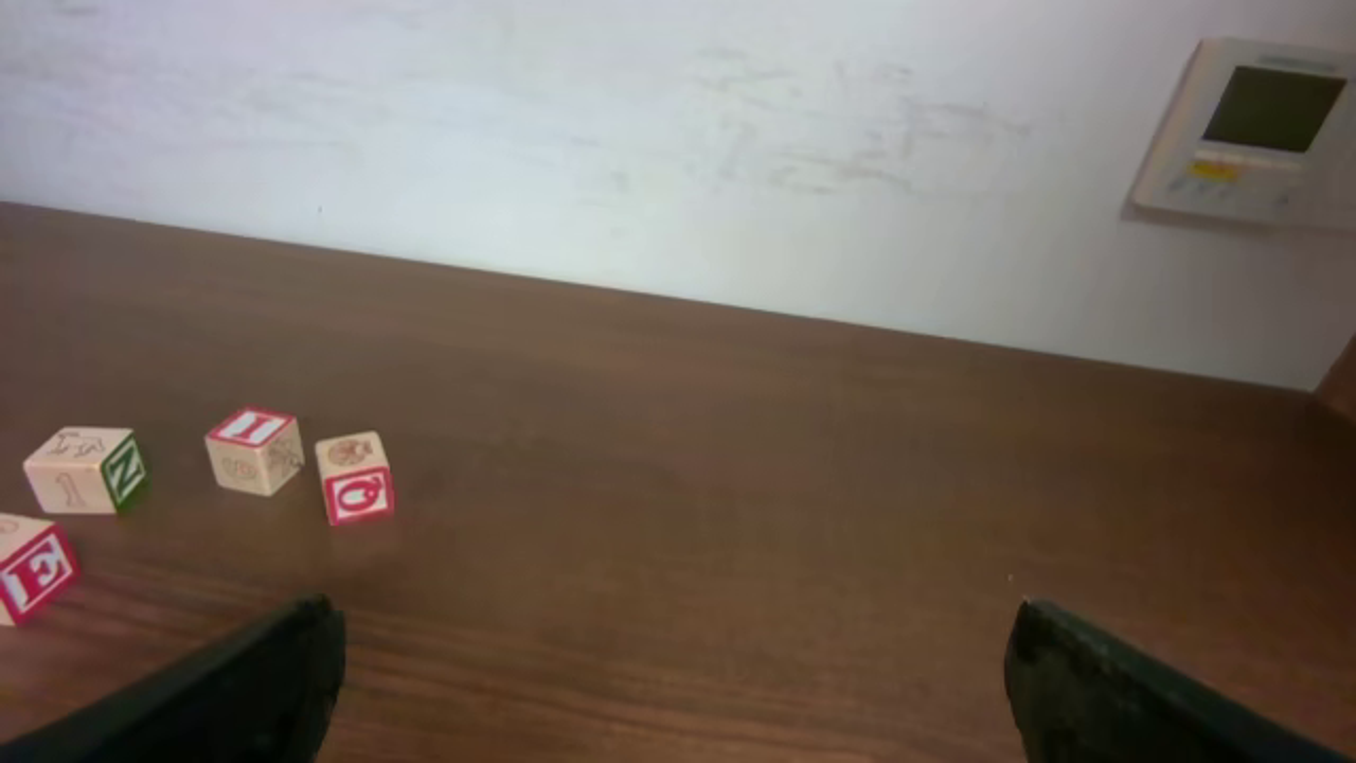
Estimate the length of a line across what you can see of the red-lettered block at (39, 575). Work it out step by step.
Real span ≈ 3.6 cm
Edges: (39, 520), (39, 609)
Apparent span = 609 − 520 = 89 px
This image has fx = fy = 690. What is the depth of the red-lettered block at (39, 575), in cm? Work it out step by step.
Depth = focal length × real span / apparent span = 690 × 3.6 / 89 = 27.9 cm
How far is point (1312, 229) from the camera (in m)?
0.558
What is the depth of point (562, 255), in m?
0.623
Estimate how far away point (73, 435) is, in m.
0.322
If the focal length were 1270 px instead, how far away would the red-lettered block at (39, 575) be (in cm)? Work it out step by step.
Depth = focal length × real span / apparent span = 1270 × 3.6 / 89 = 51.4 cm
